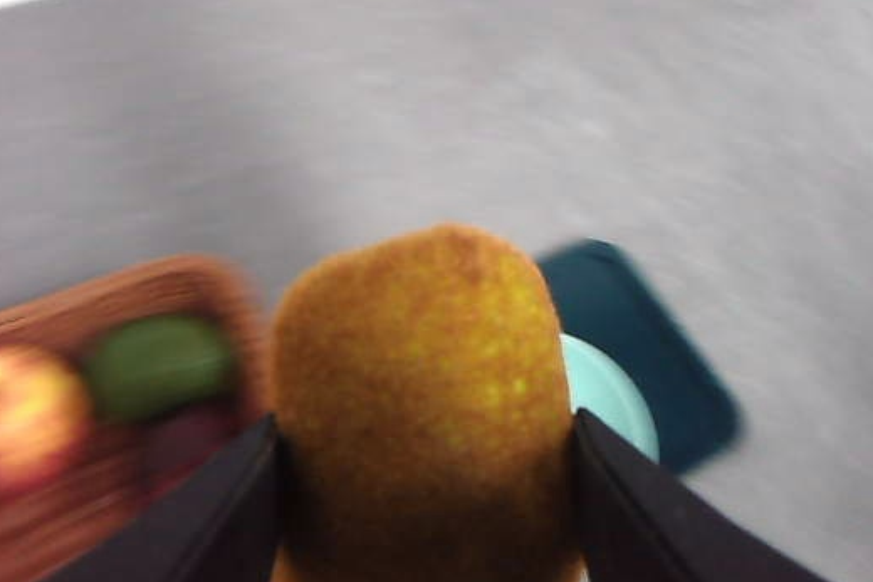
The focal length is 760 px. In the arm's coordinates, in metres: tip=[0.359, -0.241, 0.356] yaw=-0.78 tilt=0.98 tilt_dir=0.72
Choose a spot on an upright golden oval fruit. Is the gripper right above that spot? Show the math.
Upright golden oval fruit: at (427, 436)
Where the gripper would land: (436, 434)
Error right in the picture ~ -0.004 m
Error up in the picture ~ -0.008 m
Picture right, in the arm's axes = (cos(yaw), sin(yaw)) = (cos(-0.78), sin(-0.78)) = (0.711, -0.703)
Picture up, in the arm's axes = (-sin(yaw), cos(yaw)) = (0.703, 0.711)
Move = error right * picture right + error up * picture up = -0.004 * (0.711, -0.703) + (-0.008) * (0.703, 0.711) = (-0.008, -0.003) m
Goal = tip + move = (0.359, -0.241) + (-0.008, -0.003) = (0.351, -0.244) m
Length of the move = sqrt((-0.008)**2 + (-0.003)**2) = 0.009 m
Lined up (within 0.02 m)? 0.009 < 0.02, so yes
